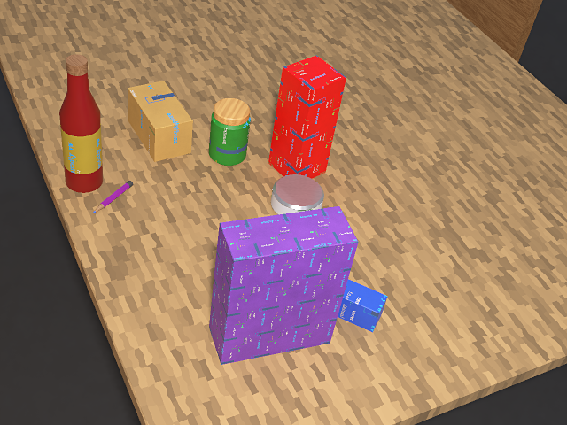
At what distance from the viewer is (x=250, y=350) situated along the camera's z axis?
104.4 centimetres

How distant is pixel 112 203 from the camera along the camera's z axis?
1.243 metres

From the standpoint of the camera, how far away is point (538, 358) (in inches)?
44.32

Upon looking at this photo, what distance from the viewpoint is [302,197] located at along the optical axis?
1.259m

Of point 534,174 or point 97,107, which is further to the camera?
point 534,174

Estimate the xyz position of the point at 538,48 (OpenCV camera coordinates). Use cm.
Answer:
(99.2, -64.0, 303.1)

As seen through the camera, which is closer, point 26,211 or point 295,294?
point 295,294

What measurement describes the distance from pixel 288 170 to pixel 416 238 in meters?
0.244

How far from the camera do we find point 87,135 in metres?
1.175

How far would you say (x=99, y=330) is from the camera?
1805 millimetres

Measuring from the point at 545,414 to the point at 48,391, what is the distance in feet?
3.672

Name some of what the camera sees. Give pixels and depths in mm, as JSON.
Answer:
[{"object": "box", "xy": [306, 117], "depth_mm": 1229}]

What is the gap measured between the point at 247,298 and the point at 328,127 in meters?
0.421

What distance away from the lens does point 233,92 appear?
150.4 centimetres

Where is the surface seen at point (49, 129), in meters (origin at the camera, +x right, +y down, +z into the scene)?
(-0.408, -0.144, 1.354)

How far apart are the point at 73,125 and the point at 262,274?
1.360 ft

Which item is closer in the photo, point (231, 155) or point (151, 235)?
point (151, 235)

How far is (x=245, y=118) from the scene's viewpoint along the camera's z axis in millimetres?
1285
